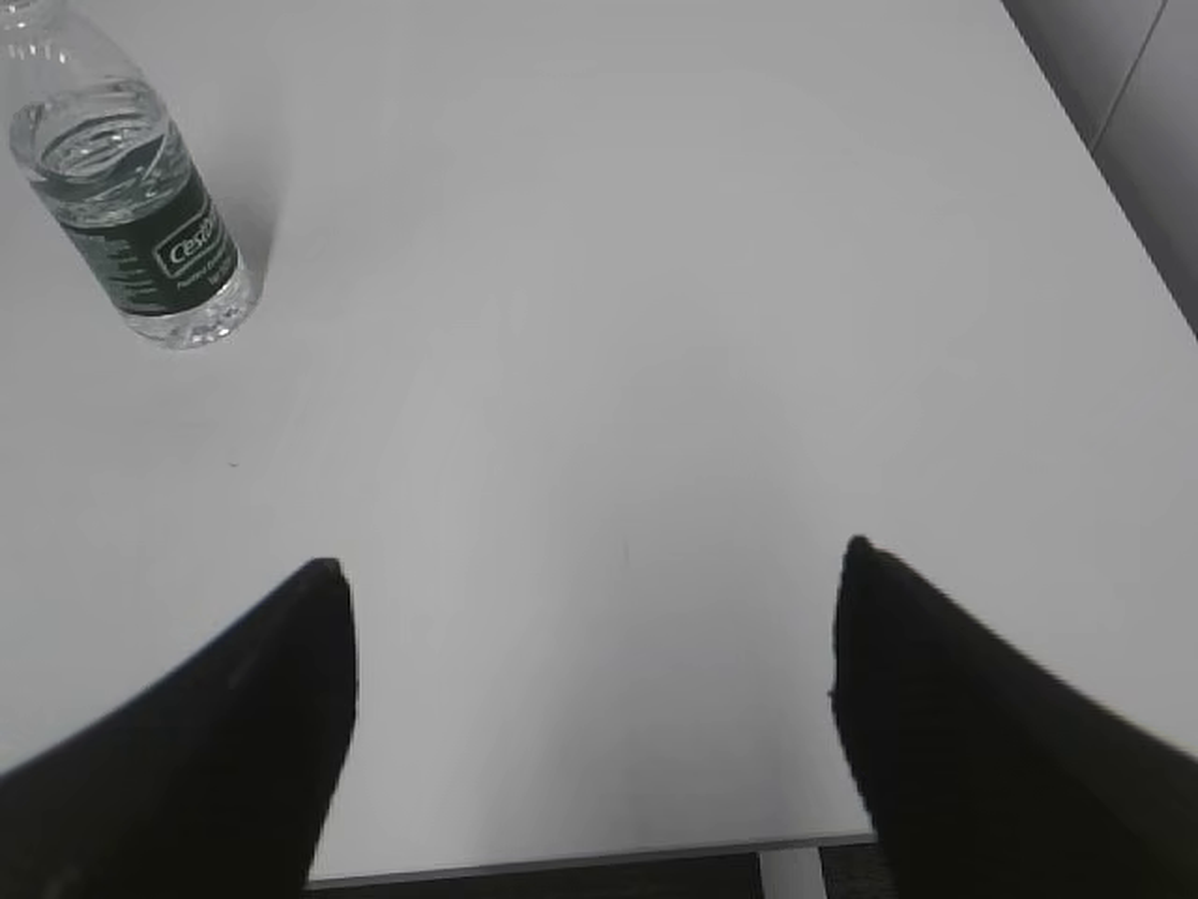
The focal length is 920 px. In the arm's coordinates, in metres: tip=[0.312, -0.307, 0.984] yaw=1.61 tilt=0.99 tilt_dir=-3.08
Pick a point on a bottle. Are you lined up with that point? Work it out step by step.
Bottle: at (130, 205)
Where the gripper would land if lowered vertically: (609, 848)
Offset right in the image ~ -0.183 m
Offset up in the image ~ 0.225 m
Image right, in the arm's axes = (cos(yaw), sin(yaw)) = (cos(1.61), sin(1.61)) = (-0.039, 0.999)
Image up, in the arm's axes = (-sin(yaw), cos(yaw)) = (-0.999, -0.039)
Move = offset right * image right + offset up * image up = -0.183 * (-0.039, 0.999) + 0.225 * (-0.999, -0.039) = (-0.218, -0.192) m
Target = tip + move = (0.312, -0.307) + (-0.218, -0.192) = (0.094, -0.499) m
Length of the move = sqrt((-0.218)**2 + (-0.192)**2) = 0.290 m
Lined up (within 0.02 m)? 0.290 >= 0.02, so no
